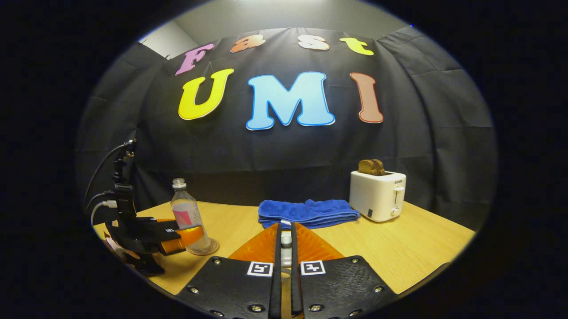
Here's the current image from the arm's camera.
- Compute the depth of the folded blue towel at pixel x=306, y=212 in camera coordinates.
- Roughly 46.3 centimeters
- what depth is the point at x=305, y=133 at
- Roughly 58.3 centimeters
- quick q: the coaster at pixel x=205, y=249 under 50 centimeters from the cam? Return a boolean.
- True
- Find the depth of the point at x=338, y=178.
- Roughly 58.7 centimeters
